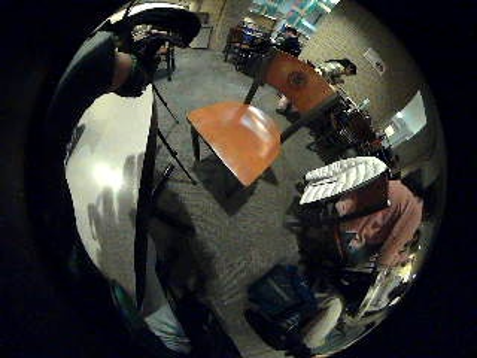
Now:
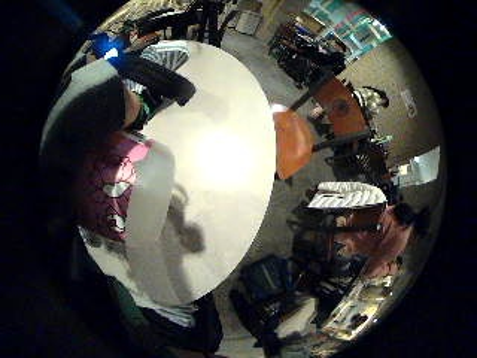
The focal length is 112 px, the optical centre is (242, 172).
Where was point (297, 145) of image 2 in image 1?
[261, 140]
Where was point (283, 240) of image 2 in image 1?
[286, 246]
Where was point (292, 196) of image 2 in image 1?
[282, 195]
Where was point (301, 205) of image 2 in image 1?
[295, 202]
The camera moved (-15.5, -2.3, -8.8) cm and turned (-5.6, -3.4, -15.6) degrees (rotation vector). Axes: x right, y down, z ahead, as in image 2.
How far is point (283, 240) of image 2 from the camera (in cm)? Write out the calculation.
Match in image 1: (286, 246)
Lens distortion: too large to triangulate
Depth by eye ≈ 99.1 cm
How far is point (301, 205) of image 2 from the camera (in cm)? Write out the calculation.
Match in image 1: (295, 202)
Lens distortion: too large to triangulate
Depth by eye ≈ 110.4 cm
